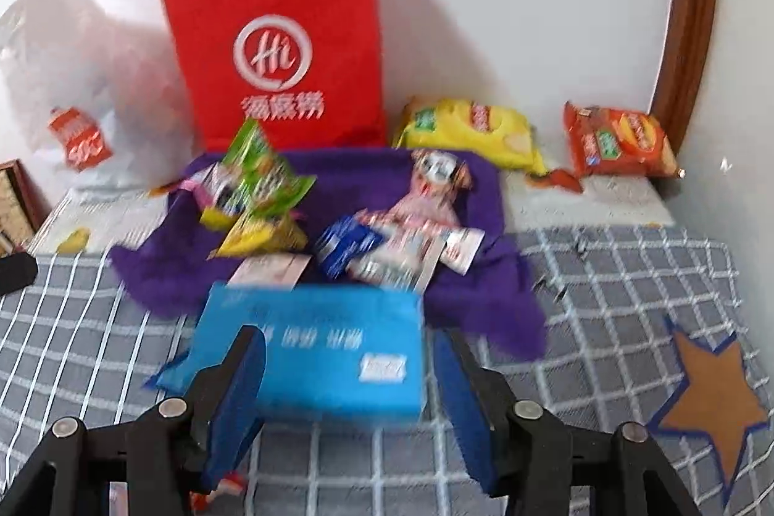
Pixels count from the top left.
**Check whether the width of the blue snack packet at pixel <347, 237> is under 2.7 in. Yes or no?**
yes

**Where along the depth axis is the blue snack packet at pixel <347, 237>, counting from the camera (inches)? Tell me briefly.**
Maybe 13.3 in.

